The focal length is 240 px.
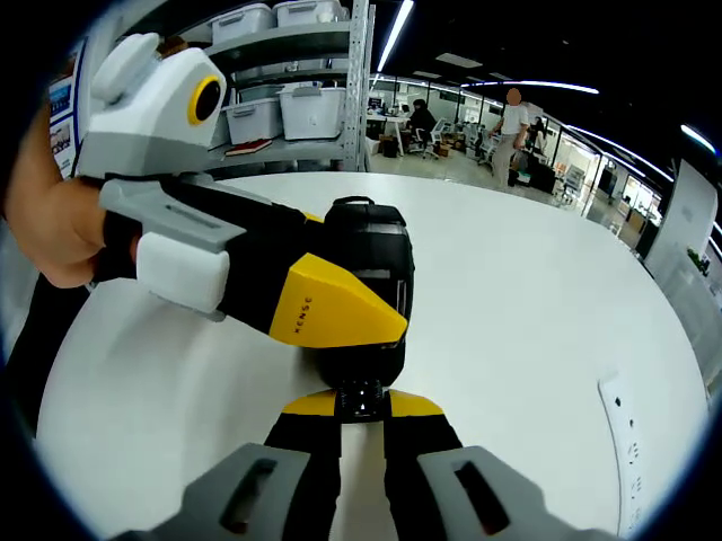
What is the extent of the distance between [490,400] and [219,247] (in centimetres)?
16.3

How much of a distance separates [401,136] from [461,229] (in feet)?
14.330

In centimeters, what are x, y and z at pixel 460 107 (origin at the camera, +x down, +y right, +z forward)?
(-425.9, 240.1, 443.3)

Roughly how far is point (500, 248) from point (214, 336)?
311mm

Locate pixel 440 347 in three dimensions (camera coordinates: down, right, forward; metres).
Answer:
(0.048, 0.053, 0.154)

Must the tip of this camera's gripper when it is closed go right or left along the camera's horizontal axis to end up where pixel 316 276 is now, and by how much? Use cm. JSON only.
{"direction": "left", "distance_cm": 2.0}

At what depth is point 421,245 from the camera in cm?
25.0

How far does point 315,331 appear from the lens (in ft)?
0.269

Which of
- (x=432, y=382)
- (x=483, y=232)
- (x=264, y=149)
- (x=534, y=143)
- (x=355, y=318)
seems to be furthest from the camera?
(x=534, y=143)

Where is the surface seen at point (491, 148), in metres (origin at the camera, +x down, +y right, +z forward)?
(-2.744, 2.668, 3.935)

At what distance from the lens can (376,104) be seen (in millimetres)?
3765

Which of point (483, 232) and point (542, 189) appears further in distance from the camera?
point (542, 189)

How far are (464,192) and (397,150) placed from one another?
408.3 cm

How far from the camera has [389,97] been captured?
445.5 centimetres

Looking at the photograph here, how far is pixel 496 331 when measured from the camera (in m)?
0.164

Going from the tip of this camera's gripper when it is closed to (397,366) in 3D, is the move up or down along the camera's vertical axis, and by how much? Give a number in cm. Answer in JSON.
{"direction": "up", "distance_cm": 1.9}

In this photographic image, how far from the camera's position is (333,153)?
827 mm

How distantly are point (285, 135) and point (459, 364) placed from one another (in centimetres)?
118.0

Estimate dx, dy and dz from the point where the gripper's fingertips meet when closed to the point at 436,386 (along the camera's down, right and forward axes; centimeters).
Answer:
(0.4, 4.0, 0.6)

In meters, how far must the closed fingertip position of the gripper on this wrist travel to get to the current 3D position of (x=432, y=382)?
0.039

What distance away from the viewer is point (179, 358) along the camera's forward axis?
127mm

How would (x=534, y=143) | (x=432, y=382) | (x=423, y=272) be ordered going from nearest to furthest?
(x=432, y=382), (x=423, y=272), (x=534, y=143)

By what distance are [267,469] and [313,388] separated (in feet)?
0.263

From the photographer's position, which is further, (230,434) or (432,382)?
(432,382)

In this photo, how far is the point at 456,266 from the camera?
0.738 feet

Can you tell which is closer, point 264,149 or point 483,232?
point 483,232

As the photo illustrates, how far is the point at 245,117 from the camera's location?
88.1 centimetres
